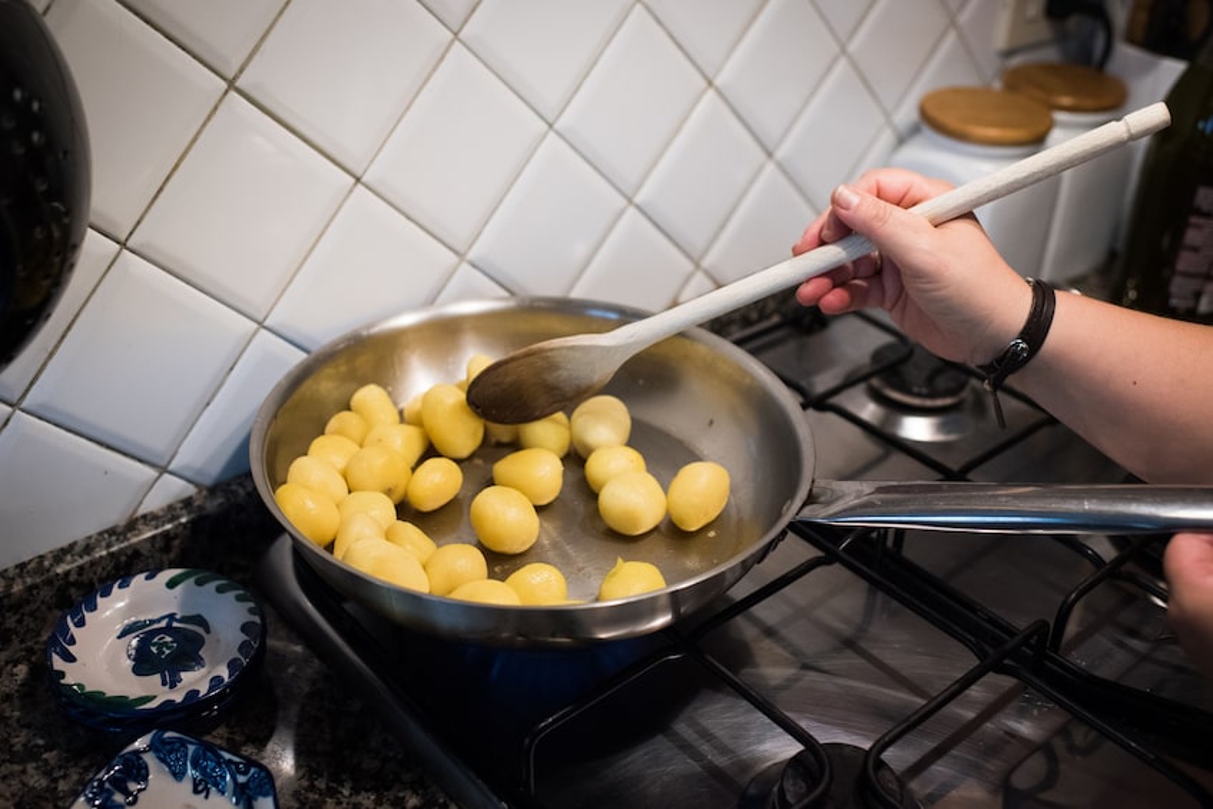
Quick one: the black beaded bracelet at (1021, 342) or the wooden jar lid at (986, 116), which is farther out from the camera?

wooden jar lid

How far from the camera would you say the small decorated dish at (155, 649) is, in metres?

0.781

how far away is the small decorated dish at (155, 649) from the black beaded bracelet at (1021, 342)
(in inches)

18.1

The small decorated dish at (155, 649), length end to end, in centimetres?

10.6

